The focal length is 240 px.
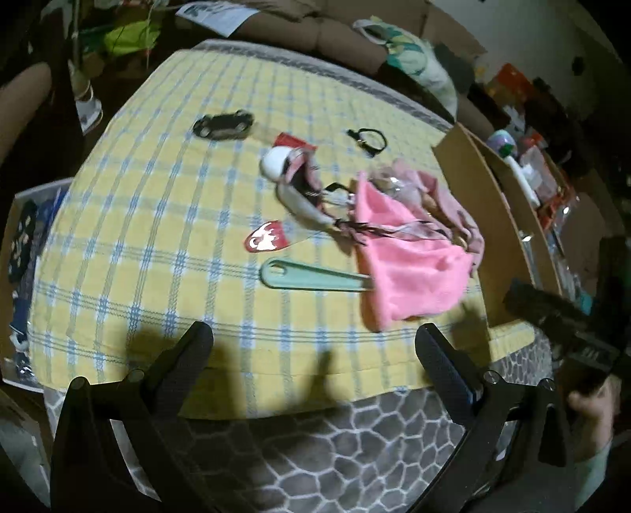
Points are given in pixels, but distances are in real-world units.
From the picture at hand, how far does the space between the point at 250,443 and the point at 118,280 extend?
0.513 feet

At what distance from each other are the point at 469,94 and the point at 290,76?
1.696 metres

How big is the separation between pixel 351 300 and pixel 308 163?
0.446 feet

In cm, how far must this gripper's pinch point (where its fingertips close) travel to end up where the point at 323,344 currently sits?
6.6

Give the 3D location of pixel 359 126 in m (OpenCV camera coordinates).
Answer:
(0.072, -0.203, 0.346)

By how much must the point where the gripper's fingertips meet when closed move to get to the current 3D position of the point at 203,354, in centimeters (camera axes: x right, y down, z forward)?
(-4.7, 0.8, -3.9)

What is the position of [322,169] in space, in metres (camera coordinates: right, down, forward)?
(0.009, -0.098, 0.268)

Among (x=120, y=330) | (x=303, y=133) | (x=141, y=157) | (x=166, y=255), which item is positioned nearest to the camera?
(x=120, y=330)

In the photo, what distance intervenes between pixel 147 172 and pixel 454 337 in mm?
375

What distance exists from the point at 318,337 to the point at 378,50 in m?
1.154

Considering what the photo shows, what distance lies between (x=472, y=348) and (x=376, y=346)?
6.36 inches

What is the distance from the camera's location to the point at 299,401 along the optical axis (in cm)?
15.9

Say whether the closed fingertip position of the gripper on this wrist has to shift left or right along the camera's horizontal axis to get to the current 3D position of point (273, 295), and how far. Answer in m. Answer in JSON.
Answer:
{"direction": "left", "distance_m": 0.032}

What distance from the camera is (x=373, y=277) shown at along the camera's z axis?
0.677 feet

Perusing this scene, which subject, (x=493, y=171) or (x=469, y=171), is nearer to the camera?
(x=469, y=171)

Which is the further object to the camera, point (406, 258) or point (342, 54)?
point (342, 54)

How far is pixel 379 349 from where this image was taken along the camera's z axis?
0.200 m

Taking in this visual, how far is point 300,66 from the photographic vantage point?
393mm

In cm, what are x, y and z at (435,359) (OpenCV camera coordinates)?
(5.0, 4.3, 8.4)

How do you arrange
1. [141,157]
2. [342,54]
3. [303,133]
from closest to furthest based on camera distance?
[141,157] → [303,133] → [342,54]

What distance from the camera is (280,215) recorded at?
22.0 cm

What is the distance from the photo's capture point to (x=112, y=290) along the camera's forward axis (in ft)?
0.450

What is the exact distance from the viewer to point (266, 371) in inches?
6.31

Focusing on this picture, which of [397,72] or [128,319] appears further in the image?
[397,72]

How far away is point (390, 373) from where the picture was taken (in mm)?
194

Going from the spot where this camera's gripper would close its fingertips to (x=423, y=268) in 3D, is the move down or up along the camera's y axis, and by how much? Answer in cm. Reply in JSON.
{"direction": "up", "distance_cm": 2.3}

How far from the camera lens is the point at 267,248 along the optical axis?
199 mm
